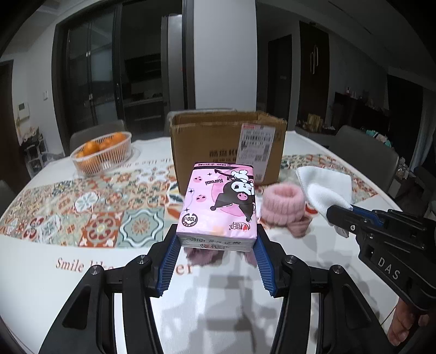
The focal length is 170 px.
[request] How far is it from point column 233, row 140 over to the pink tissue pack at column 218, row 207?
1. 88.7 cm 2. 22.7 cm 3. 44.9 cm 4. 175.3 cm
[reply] 2
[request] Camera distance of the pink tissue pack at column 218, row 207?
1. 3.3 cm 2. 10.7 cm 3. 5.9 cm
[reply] 2
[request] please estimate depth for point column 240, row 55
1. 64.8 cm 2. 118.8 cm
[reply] 2
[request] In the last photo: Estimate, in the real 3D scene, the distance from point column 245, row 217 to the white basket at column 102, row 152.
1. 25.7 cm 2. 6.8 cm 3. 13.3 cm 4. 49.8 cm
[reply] 4
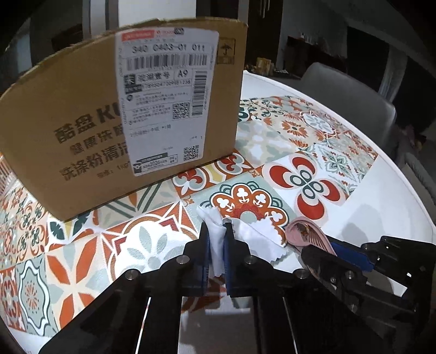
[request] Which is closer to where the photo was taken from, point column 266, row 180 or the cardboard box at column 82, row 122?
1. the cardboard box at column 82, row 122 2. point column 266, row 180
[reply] 1
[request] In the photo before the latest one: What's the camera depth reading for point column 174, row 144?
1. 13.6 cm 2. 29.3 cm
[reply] 2
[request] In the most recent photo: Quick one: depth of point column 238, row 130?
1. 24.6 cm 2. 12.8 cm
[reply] 1
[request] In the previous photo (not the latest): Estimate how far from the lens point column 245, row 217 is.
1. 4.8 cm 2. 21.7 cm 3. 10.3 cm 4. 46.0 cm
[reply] 3
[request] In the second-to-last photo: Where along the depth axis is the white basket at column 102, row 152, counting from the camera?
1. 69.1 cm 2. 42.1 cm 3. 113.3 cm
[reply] 2
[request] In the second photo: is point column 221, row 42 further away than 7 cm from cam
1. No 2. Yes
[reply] 2
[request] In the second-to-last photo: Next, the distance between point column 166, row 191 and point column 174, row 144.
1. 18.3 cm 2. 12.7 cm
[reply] 2
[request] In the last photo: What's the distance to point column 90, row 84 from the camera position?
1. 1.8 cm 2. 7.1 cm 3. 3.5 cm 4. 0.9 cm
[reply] 2
